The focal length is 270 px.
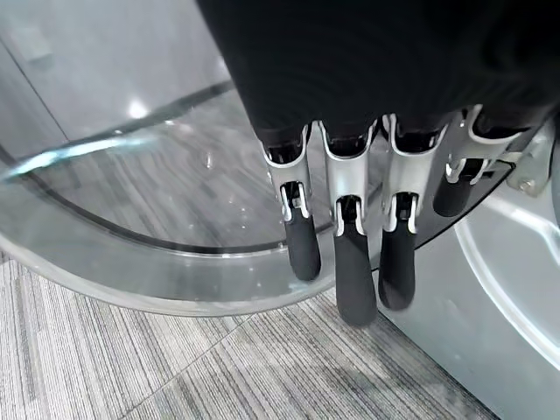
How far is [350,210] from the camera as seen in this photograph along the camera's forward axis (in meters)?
0.110

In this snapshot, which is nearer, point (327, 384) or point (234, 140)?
point (234, 140)

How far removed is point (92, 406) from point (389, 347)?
0.488m

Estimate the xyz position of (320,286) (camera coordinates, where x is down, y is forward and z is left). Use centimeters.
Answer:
(3.4, 15.4, -1.9)

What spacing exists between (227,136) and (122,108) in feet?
0.206

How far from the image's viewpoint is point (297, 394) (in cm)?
43.0

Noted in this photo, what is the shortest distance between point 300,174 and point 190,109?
0.118m

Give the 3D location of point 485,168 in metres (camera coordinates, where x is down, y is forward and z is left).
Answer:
(-0.021, 0.100, -0.072)

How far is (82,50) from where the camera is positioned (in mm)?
137

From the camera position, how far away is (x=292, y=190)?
0.111 metres

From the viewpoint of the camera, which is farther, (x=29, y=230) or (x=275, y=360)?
(x=275, y=360)

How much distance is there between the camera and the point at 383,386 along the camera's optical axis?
0.443 m

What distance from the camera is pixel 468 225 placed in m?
0.296

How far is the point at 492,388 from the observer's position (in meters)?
0.378

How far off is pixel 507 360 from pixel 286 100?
42.0 centimetres

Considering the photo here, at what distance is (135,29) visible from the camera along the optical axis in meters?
0.146

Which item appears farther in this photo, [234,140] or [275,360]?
[275,360]

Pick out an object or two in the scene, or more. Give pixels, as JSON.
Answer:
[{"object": "glass", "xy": [131, 200]}]
